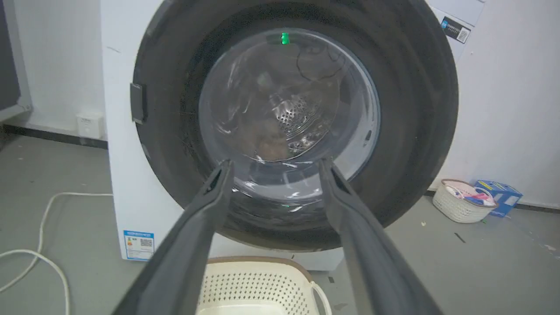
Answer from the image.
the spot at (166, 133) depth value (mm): 369
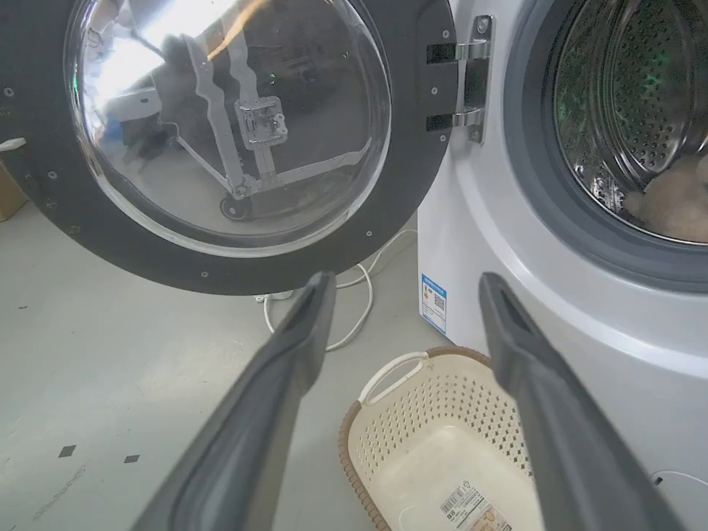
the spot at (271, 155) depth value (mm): 345
